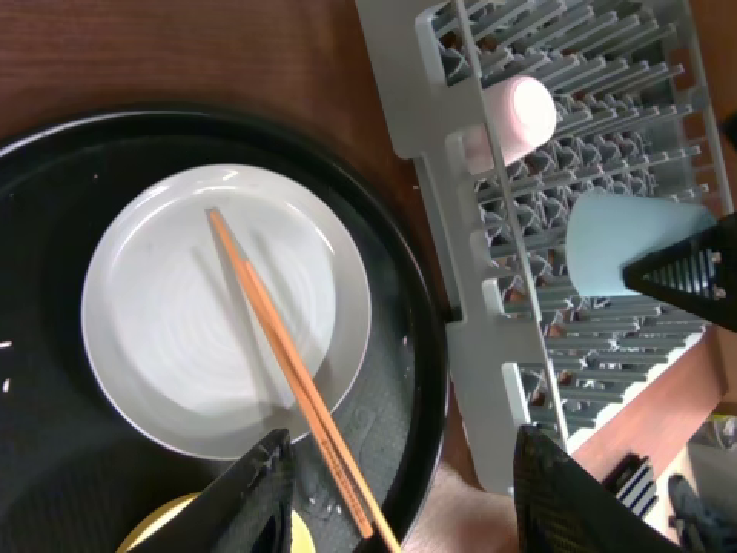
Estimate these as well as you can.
how far is it the spot at pixel (118, 374) to the spot at pixel (489, 463)
In inches, please. -> 12.2
I'd like to know the distance between the spot at pixel (310, 217) and the spot at pixel (39, 114). In inches, please. -> 6.7
How far away from the viewer does the spot at pixel (489, 463) sit? In inches, please. -> 17.3
I'd like the distance from the camera to the spot at pixel (310, 217). In inches, please. -> 14.6
Compute the depth of the spot at pixel (39, 114) in camera coordinates. In inches, please. -> 11.6
